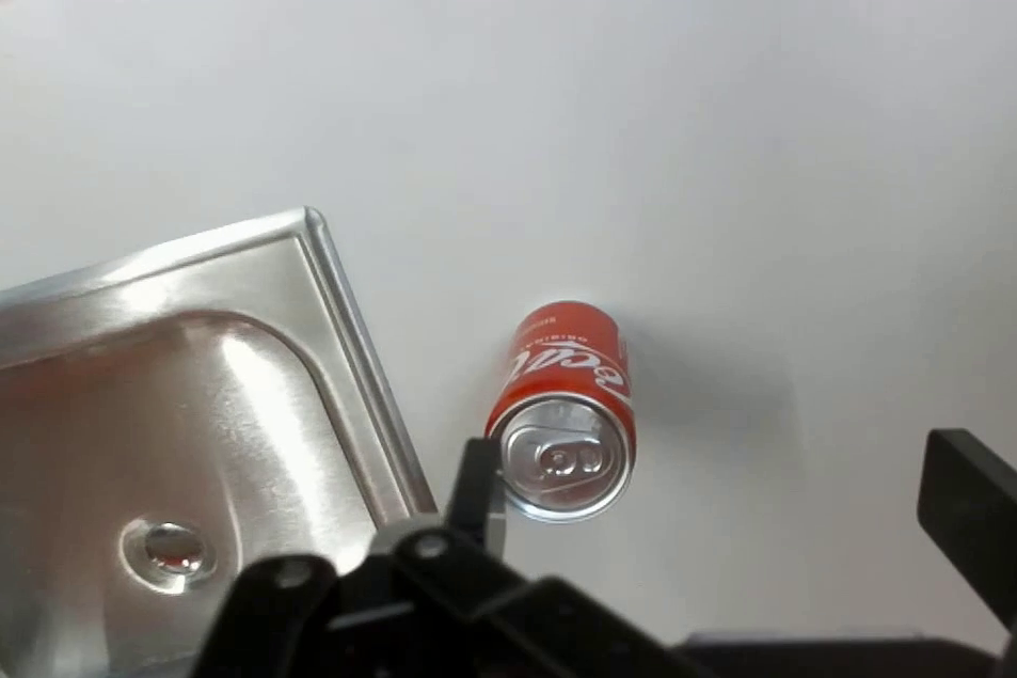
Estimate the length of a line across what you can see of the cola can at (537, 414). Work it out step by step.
Real span ~ 5.2 cm
Endpoints: (486, 419), (632, 405)
Apparent span = sqrt((632 - 486)**2 + (419 - 405)**2) = 147 px
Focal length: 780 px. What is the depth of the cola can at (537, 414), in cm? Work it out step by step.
Depth = focal length * real span / apparent span = 780 * 5.2 / 147 = 27.6 cm
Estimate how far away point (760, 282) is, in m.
0.363
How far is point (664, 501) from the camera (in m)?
0.412
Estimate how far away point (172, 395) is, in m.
0.506
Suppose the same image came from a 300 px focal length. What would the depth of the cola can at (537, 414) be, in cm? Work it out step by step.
Depth = focal length * real span / apparent span = 300 * 5.2 / 147 = 10.6 cm
